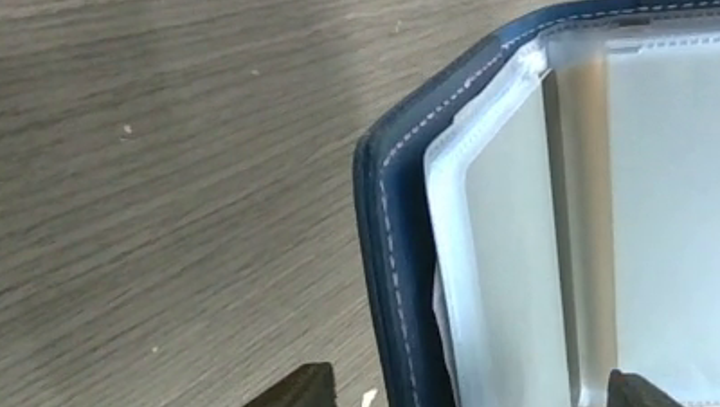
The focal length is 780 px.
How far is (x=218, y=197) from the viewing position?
21.2 centimetres

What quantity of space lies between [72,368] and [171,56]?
0.08m

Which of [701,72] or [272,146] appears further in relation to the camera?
[272,146]

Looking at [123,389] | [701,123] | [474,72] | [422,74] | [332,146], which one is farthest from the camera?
[422,74]

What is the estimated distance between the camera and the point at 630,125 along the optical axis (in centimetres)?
15.6

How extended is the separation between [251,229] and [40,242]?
0.202 feet

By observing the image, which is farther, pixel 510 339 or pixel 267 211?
pixel 267 211

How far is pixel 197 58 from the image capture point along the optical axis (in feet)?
0.67

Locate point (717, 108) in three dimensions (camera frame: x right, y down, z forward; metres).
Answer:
(0.072, -0.019, 0.150)

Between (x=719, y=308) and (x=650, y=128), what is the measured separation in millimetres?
48

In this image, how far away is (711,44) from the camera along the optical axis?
14.7 cm

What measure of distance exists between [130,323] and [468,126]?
0.11 metres

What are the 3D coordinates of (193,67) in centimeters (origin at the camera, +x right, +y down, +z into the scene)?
(-4.0, -3.3, 20.4)

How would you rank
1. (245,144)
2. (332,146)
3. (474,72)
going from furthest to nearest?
(332,146) > (245,144) > (474,72)

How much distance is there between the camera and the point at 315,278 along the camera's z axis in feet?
0.81

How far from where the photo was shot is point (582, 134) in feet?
0.52

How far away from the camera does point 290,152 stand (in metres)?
0.23

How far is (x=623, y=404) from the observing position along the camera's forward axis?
0.367 ft

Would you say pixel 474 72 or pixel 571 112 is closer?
pixel 474 72

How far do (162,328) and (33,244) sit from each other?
0.131 feet

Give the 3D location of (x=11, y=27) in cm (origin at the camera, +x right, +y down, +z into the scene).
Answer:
(-6.7, -3.3, 16.7)

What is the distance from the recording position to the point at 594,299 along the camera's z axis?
175 mm

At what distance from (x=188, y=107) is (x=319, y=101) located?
0.05m
